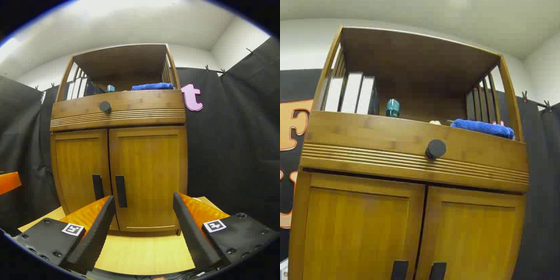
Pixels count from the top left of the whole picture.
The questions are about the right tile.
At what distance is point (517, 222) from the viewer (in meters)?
0.48

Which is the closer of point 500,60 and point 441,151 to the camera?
point 441,151

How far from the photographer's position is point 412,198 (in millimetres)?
443

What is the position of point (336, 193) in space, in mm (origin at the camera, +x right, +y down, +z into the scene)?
(-171, 123, 409)

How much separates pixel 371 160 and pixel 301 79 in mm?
935

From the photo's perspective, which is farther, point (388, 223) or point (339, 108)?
point (339, 108)

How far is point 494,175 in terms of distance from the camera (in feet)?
1.61

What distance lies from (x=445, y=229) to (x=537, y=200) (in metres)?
0.83

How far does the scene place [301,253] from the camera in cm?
34.9

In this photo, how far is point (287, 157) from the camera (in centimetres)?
88.7

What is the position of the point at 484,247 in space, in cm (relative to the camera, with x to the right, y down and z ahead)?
(17.2, 27.7, 45.1)

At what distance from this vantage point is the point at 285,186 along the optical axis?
840 mm

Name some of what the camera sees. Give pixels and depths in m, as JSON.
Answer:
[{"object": "blue cloth", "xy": [483, 128], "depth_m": 0.569}, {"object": "round black knob", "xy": [435, 148], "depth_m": 0.451}, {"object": "small box", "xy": [281, 277], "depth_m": 0.447}, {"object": "wooden double-door shoe cabinet", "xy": [409, 159], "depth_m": 0.464}]

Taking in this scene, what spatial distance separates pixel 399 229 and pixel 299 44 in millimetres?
1483

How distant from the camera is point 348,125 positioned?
0.46 metres

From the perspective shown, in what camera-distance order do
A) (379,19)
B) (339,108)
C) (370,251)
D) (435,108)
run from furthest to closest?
(379,19) > (435,108) > (339,108) > (370,251)

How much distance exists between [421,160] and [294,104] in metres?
0.87

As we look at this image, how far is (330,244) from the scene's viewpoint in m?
0.37
